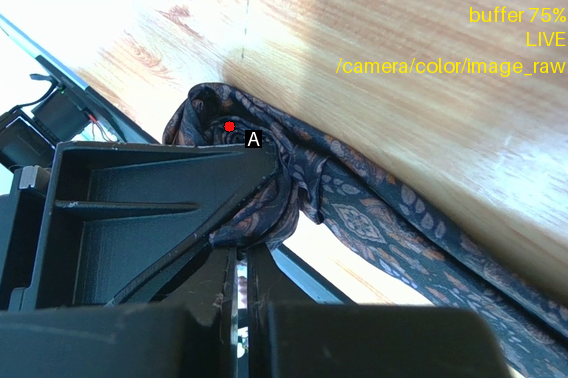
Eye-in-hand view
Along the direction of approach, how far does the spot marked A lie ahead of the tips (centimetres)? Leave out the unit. 3.2
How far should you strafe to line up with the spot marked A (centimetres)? 0.6 to the left
